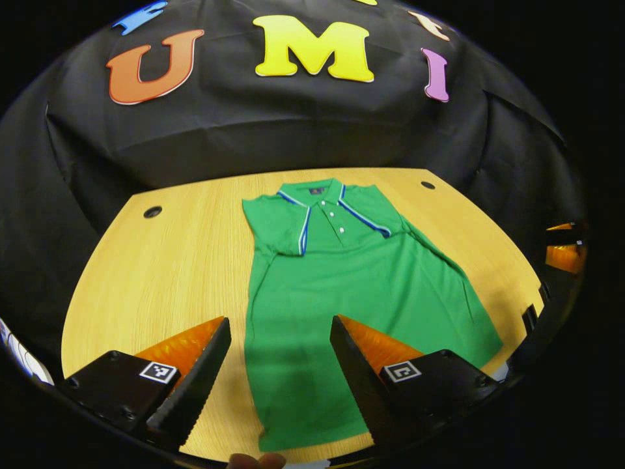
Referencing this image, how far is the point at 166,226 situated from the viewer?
352 mm

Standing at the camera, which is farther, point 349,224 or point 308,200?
point 308,200

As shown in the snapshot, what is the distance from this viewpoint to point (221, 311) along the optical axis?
0.749 feet

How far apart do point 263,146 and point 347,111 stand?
0.279 meters

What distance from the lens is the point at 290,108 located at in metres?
0.463

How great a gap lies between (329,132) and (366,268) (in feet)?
1.528

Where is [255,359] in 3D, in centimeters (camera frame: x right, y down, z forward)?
(-5.7, 15.6, 18.3)

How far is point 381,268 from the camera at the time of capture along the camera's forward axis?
308 millimetres

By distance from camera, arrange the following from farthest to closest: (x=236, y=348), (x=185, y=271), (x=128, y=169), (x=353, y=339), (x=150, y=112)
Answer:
(x=128, y=169) → (x=150, y=112) → (x=185, y=271) → (x=236, y=348) → (x=353, y=339)

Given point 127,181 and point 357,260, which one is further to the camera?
point 127,181

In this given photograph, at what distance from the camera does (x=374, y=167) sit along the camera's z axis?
67.5cm

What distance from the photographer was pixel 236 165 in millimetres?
539

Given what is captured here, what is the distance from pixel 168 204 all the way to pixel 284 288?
0.392m

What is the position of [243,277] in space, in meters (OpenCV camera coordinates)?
(-0.097, 0.069, 0.278)

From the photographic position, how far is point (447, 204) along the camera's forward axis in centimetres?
51.4

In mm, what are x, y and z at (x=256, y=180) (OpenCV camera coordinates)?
(-149, -168, 537)

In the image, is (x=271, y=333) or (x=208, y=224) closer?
(x=271, y=333)

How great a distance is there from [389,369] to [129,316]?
0.321 meters

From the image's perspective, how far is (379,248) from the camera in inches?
13.49

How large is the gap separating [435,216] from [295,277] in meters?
0.395

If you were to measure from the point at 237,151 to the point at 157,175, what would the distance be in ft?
0.844

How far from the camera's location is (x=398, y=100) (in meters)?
0.490

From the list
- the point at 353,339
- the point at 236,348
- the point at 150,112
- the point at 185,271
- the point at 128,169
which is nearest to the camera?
the point at 353,339
